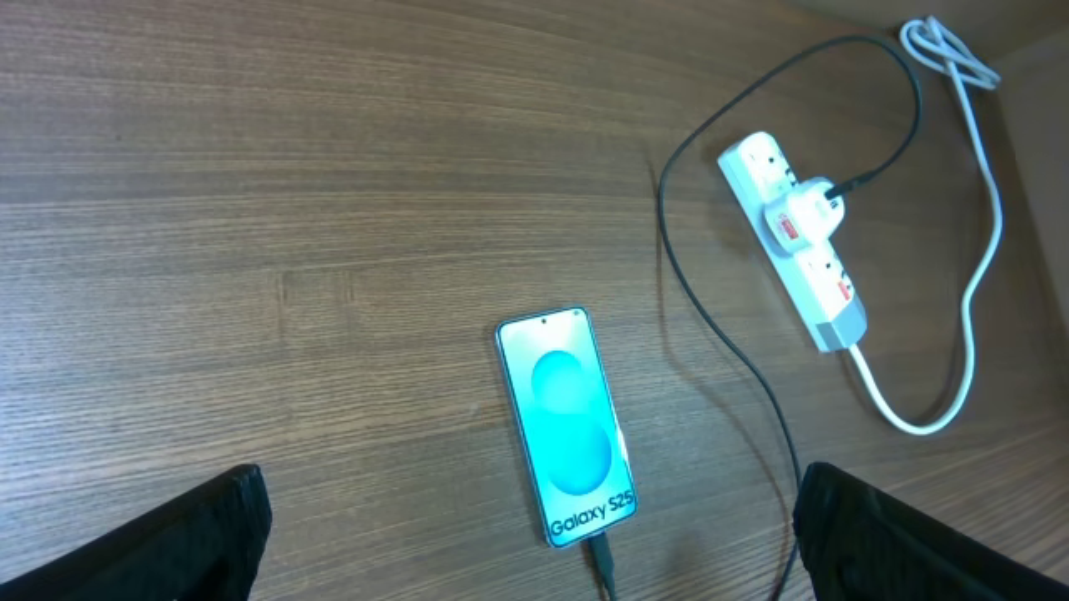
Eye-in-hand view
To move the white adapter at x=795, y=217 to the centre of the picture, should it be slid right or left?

left

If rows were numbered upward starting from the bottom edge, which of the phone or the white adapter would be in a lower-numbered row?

the phone

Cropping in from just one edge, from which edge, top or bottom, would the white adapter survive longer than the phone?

bottom

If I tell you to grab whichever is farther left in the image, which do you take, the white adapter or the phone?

the phone

